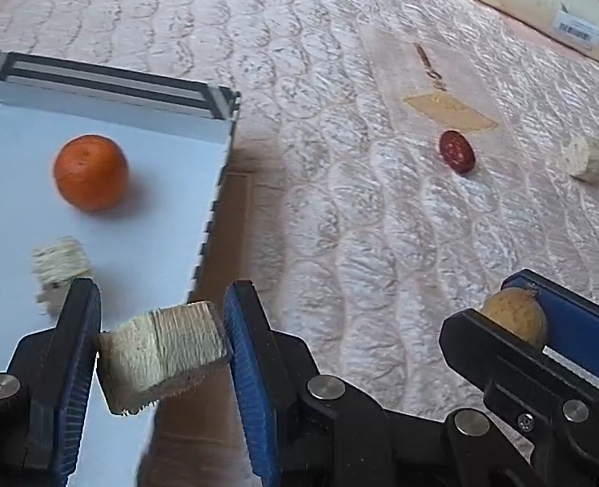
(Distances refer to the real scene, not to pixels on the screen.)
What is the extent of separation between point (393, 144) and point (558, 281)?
5.14 inches

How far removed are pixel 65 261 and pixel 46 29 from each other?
21.9cm

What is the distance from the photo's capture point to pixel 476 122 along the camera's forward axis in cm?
33.0

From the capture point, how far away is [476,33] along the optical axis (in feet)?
1.38

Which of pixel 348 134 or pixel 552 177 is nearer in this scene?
pixel 348 134

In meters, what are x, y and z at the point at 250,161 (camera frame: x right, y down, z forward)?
(-0.025, -0.043, 0.254)

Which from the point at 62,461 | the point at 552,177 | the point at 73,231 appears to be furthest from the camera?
the point at 552,177

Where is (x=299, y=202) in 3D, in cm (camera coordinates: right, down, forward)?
(0.0, -2.0, 24.7)

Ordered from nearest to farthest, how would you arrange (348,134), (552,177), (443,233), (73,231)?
(73,231), (443,233), (348,134), (552,177)

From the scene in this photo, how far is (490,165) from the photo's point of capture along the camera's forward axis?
0.30 m

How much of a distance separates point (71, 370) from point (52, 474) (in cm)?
2.2

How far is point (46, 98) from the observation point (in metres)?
0.23

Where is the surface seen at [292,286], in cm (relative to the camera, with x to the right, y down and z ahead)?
(-0.3, 1.9, 21.7)

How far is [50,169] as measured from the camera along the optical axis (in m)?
0.22

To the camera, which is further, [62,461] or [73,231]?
[73,231]

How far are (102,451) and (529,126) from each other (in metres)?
0.35

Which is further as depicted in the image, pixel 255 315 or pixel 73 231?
pixel 73 231

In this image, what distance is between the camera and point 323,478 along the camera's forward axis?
0.07 m

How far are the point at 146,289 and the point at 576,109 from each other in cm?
39.8

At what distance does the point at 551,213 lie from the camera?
294 mm

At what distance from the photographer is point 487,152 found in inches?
12.36

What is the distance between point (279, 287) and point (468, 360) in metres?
0.10

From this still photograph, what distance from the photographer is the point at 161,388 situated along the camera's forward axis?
0.10 meters
